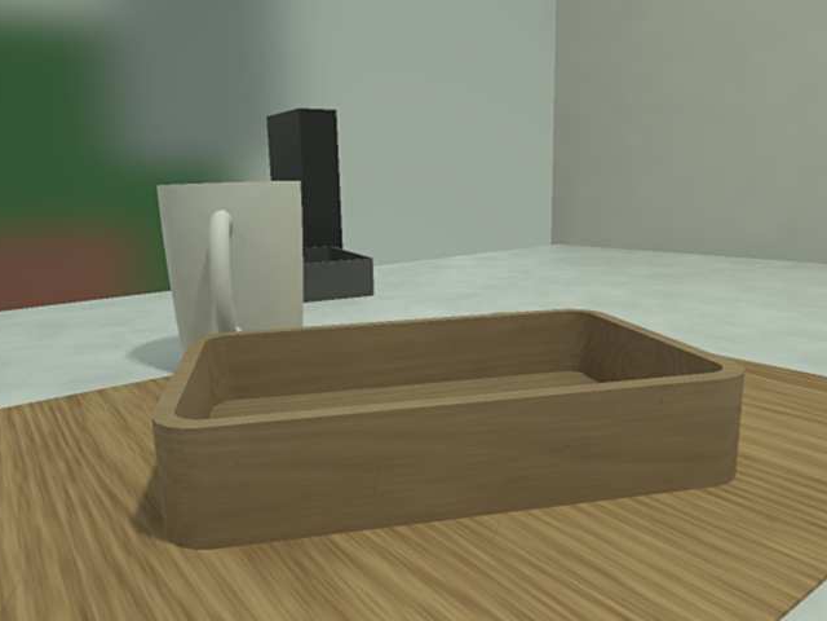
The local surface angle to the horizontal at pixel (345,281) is 90°.
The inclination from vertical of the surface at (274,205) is 1°.
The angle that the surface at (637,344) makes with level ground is 90°.
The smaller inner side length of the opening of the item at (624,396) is 11.3 centimeters.
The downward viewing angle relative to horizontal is 11°.
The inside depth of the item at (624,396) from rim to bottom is 3.3 centimeters.
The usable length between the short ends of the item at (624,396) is 19.2 centimeters.
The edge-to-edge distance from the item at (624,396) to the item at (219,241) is 1.3 centimeters.
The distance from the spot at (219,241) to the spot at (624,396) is 20.2 centimeters.
